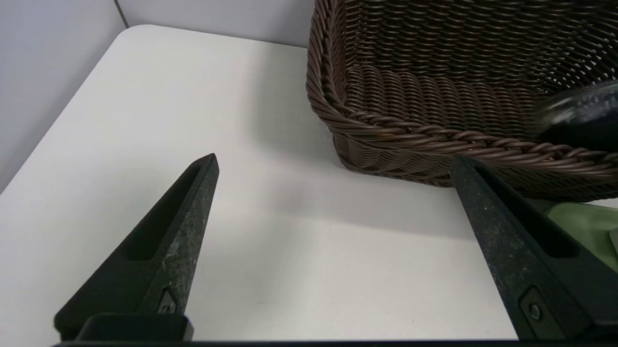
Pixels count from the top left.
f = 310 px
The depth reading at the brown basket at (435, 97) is thirty-two centimetres.
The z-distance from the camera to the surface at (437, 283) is twenty-three centimetres.
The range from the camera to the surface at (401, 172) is twenty-six centimetres.
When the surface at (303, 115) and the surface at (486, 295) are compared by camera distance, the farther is the surface at (303, 115).
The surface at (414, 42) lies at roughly thirty-one centimetres from the camera.
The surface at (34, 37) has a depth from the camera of twenty-five centimetres.
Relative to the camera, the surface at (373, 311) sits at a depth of twenty-two centimetres.
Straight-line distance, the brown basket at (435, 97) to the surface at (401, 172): eleven centimetres.
